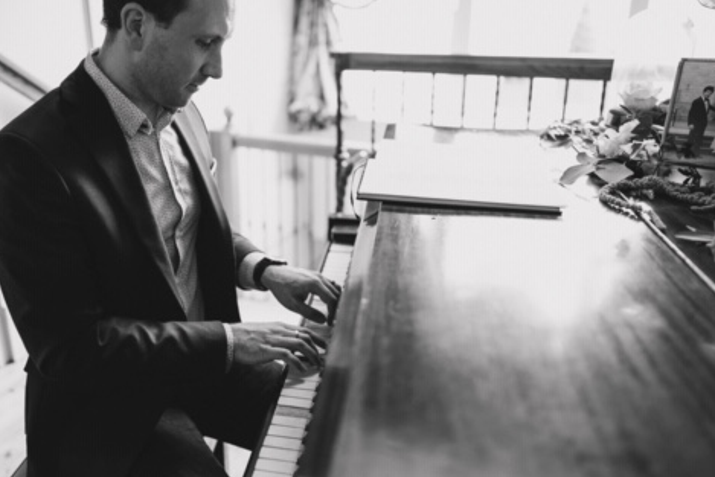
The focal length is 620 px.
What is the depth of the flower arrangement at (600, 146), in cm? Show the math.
Endpoints: (544, 141), (660, 110)
True size ≈ 24.0 cm
Apparent size = √((660 − 544)² + (141 − 110)²) = 120 px
Depth = focal length × true size ÷ apparent size = 620 × 24.0 ÷ 120 = 124.0 cm
